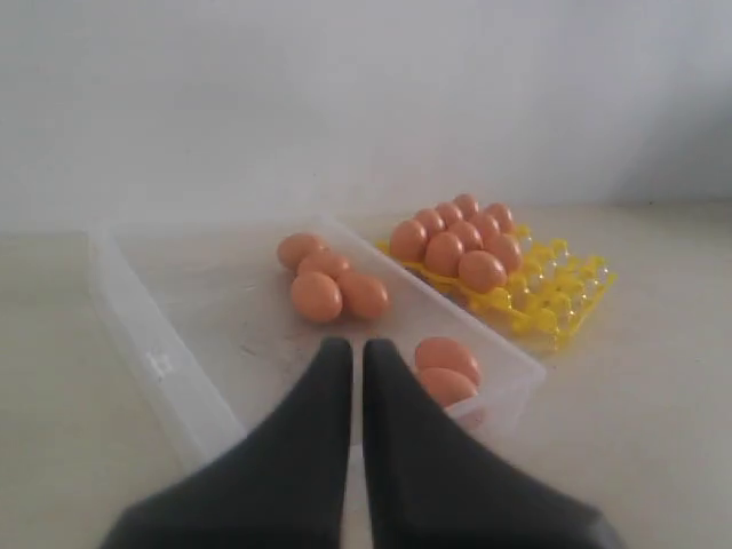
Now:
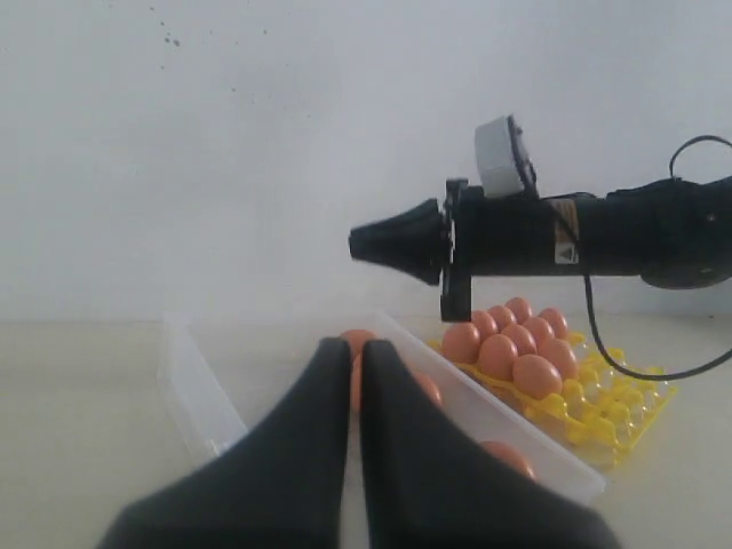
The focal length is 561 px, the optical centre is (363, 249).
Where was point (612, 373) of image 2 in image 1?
[555, 264]
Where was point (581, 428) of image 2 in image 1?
[524, 318]
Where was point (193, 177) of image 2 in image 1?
[103, 71]
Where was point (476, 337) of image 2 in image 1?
[423, 236]
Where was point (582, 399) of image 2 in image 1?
[525, 291]
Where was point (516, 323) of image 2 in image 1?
[463, 219]
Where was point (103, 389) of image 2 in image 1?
[27, 309]
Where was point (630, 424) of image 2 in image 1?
[571, 312]
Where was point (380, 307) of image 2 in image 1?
[325, 209]
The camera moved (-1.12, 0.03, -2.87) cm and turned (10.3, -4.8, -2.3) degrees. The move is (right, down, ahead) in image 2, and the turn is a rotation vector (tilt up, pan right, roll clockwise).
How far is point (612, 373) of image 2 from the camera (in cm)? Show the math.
Match in image 1: (555, 264)
Lens distortion: small
Corrected for the turn = (555, 264) rotated by (-10.3, 4.8, 2.3) degrees = (612, 378)
Parallax in y = 378 - 373 = 5 px, too small to triangulate
Depth ≈ 69.4 cm
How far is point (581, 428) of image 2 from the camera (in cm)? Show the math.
Match in image 1: (524, 318)
Lens distortion: small
Corrected for the turn = (524, 318) rotated by (-10.3, 4.8, 2.3) degrees = (579, 436)
Parallax in y = 436 - 428 = 8 px, too small to triangulate
Depth ≈ 57.1 cm
